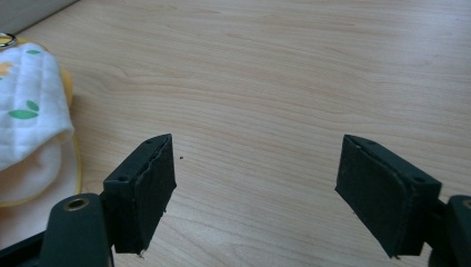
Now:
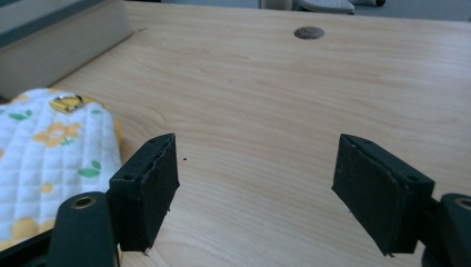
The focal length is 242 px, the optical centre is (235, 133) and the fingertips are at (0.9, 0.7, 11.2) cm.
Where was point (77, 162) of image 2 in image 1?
[6, 102]
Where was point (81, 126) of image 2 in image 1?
[14, 65]
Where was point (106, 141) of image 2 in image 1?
[46, 84]
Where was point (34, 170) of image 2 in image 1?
out of view
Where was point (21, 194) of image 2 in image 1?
out of view
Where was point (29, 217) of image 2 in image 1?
out of view
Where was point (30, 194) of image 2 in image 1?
out of view
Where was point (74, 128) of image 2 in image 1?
[5, 67]
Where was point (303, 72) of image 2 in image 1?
[277, 24]
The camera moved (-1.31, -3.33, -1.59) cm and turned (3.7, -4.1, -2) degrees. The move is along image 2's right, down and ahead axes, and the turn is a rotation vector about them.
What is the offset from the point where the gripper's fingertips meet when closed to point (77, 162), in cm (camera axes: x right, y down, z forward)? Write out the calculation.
In image 1: (6, 102)
Lens distortion: small
With the camera's turn undone = (6, 102) rotated by (-3.7, 4.1, 2) degrees = (39, 112)
Parallax in y = 112 − 162 = -50 px
Pixels from centre = 112 − 133 = -21 px
Depth = (focal length × move down − pixels from centre × move ahead) ÷ parallax = (242 × (-3.33) − (-21) × (-1.59)) ÷ (-50) = (-805.86 − 33.39) ÷ (-50) = -839.25 ÷ (-50) = 16.8 cm
Right of the camera = (x − centre x) × depth ÷ focal length = (77 − 235) × 16.8 ÷ 242 = -11.0 cm
Down from the camera = (y − centre y) × depth ÷ focal length = (162 − 133) × 16.8 ÷ 242 = 2.0 cm
From the fingertips = (right, down, depth) − fingertips = (-11.0, 2.0, 16.8) − (0.9, 0.7, 11.2) = (-11.9, 1.3, 5.6) cm
If I closed now, would that point be between the fingertips? no
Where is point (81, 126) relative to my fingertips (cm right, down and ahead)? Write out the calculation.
In image 1: (14, 65)
Lens distortion: small
With the camera's turn undone = (14, 65) rotated by (-3.7, 4.1, 2) degrees = (49, 78)
Parallax in y = 78 − 126 = -48 px
Pixels from centre = 78 − 133 = -55 px
Depth = (focal length × move down − pixels from centre × move ahead) ÷ parallax = (242 × (-3.33) − (-55) × (-1.59)) ÷ (-48) = (-805.86 − 87.45) ÷ (-48) = -893.31 ÷ (-48) = 18.6 cm
Right of the camera = (x − centre x) × depth ÷ focal length = (81 − 235) × 18.6 ÷ 242 = -11.8 cm
Down from the camera = (y − centre y) × depth ÷ focal length = (126 − 133) × 18.6 ÷ 242 = -0.5 cm
From the fingertips = (right, down, depth) − fingertips = (-11.8, -0.5, 18.6) − (0.9, 0.7, 11.2) = (-12.7, -1.2, 7.4) cm
If I closed now, would that point be between the fingertips? no
